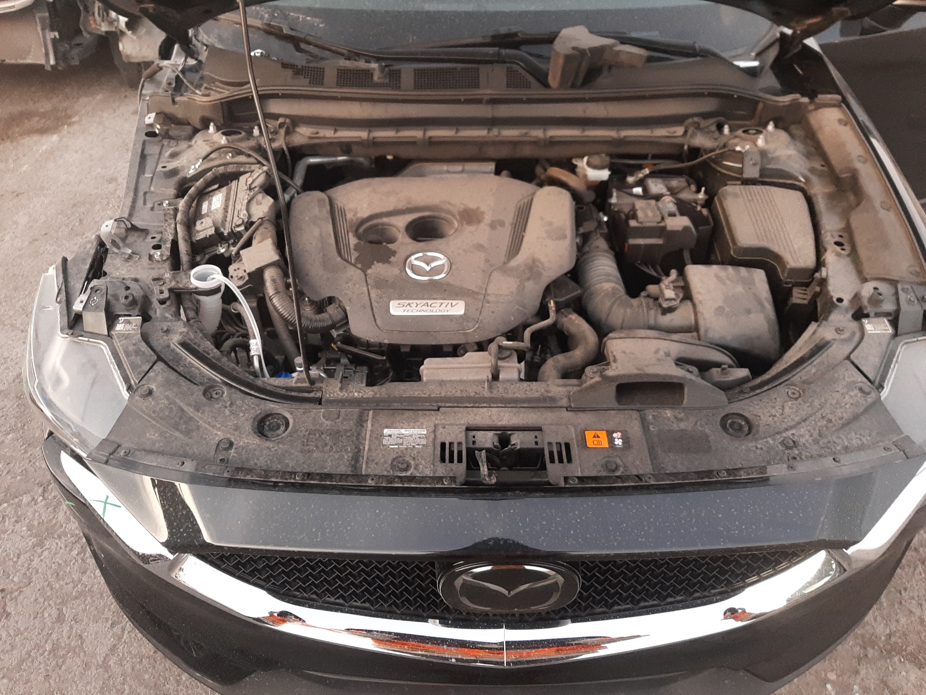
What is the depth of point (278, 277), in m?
1.361
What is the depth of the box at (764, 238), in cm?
137.7
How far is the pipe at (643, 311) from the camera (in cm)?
136.5
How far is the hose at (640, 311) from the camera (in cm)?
136.5
